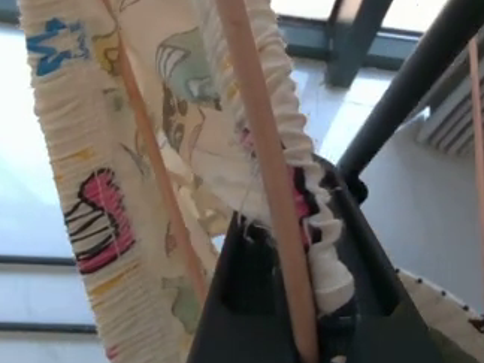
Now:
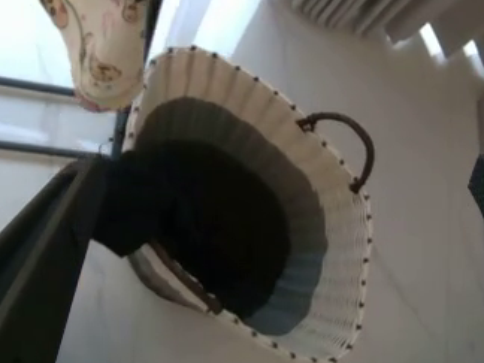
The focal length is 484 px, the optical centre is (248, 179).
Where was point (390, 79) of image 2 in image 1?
out of view
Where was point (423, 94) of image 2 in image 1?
out of view
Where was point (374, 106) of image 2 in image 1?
out of view
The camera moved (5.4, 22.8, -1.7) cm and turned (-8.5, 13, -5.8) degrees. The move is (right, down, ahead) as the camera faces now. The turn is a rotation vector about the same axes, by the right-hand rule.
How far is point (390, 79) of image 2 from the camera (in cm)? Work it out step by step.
In image 1: out of view, so can't triangulate
Depth by eye ≈ 150.1 cm
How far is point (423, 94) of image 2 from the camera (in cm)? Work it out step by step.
In image 1: out of view, so can't triangulate
Depth by eye ≈ 153.7 cm
